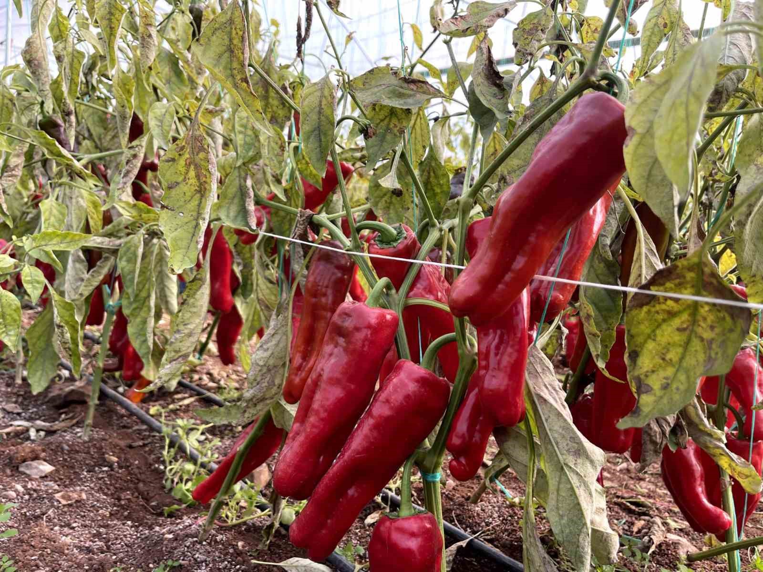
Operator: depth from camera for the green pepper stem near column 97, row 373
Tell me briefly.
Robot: Close to 1.329 metres.
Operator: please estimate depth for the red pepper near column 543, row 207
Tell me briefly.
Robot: Somewhere near 0.623 metres.
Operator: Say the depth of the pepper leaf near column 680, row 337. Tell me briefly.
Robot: 0.575 metres from the camera.
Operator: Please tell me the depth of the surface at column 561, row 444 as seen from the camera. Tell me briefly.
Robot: It's 0.713 metres away.
